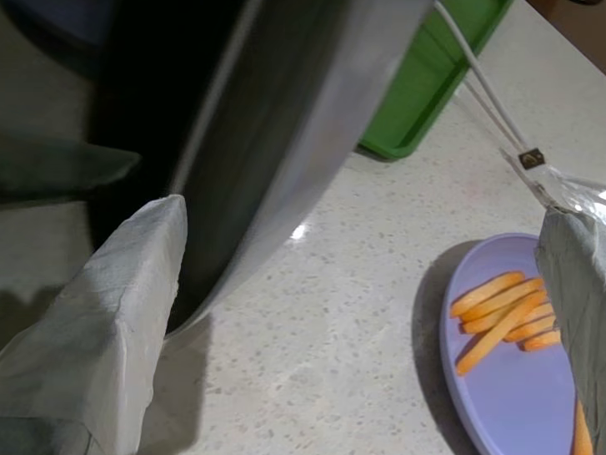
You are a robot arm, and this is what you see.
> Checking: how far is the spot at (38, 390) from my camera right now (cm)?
Somewhere near 7.3 centimetres.
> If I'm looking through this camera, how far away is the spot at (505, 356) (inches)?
The depth is 13.2 inches.
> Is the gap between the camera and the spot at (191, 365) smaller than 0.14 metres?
no
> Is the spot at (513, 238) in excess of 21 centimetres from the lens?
yes
